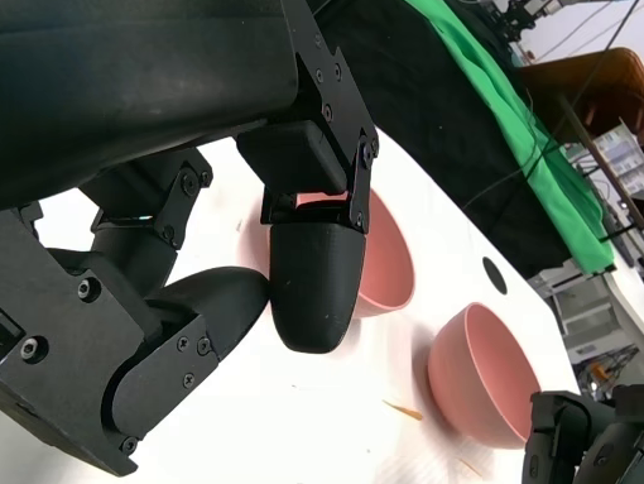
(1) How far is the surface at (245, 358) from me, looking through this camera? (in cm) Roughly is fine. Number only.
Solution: 28
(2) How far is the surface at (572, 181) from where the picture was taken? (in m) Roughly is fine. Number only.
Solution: 1.12
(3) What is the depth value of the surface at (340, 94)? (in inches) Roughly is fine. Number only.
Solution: 5
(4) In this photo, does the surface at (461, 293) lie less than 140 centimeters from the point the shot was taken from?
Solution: yes
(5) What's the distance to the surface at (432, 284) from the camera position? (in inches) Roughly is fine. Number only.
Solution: 21
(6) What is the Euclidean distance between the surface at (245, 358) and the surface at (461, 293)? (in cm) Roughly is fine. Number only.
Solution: 36
